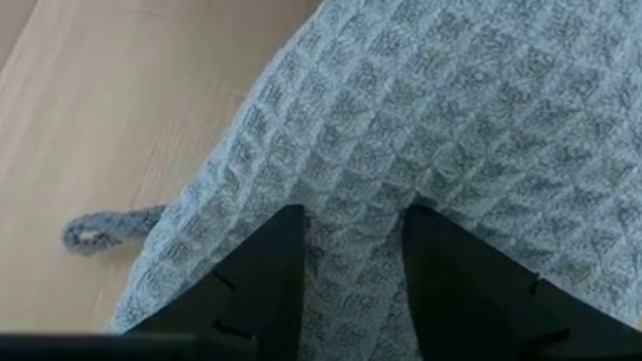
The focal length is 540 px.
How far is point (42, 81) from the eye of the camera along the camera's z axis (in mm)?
134

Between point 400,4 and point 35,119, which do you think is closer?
point 400,4

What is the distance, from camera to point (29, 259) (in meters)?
0.121

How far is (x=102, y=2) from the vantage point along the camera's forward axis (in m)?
0.140

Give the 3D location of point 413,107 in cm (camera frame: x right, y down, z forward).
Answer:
(1.7, -1.3, 9.8)

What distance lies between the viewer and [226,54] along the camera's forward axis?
0.136 metres

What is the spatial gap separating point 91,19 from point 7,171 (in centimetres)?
4.4

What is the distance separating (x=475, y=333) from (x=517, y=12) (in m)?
0.057

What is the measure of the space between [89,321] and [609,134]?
111 mm

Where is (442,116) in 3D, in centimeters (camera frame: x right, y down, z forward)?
(2.2, -1.2, 9.8)

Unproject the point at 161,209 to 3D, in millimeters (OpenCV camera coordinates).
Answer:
(-37, 7, 124)

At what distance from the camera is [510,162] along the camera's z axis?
0.328ft

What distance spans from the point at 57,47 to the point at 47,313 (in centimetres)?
6.7

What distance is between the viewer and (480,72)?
97 mm

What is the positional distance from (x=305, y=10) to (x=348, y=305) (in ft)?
0.252

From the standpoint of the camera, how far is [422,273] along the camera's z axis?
3.65 inches

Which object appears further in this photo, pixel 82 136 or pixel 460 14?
pixel 82 136

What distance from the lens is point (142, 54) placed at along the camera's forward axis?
136mm

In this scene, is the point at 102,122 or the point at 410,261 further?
the point at 102,122

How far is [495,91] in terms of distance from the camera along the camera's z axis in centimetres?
9.7

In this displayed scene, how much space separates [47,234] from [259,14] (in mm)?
74
